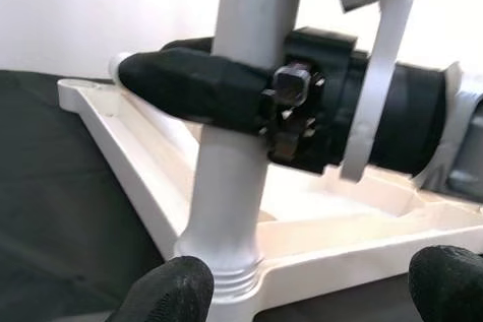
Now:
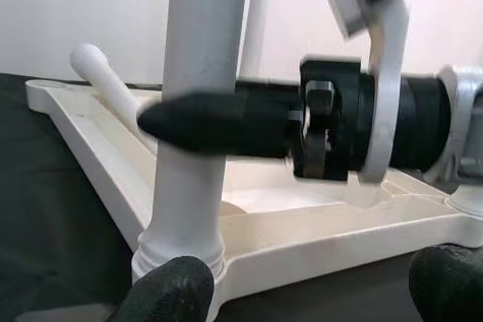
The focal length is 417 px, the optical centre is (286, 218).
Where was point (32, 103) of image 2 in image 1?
[62, 102]
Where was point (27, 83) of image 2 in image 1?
[59, 83]
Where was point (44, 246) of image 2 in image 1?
[72, 249]
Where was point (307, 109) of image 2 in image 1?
moved
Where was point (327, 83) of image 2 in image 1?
moved
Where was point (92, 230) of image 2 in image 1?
[119, 232]
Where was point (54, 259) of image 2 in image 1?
[82, 263]
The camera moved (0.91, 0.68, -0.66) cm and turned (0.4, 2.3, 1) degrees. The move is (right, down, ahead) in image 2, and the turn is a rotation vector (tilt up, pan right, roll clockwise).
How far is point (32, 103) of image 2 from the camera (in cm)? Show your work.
Same point in image 1: (62, 102)
Lens distortion: small
Corrected for the turn = (62, 102) rotated by (-0.4, -2.3, -1) degrees = (38, 107)
Parallax in x = 38 - 32 = 6 px, too small to triangulate
Depth ≈ 54.0 cm
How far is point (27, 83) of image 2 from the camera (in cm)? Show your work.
Same point in image 1: (59, 83)
Lens distortion: small
Corrected for the turn = (59, 83) rotated by (-0.4, -2.3, -1) degrees = (35, 87)
Parallax in x = 35 - 27 = 8 px, too small to triangulate
Depth ≈ 54.0 cm
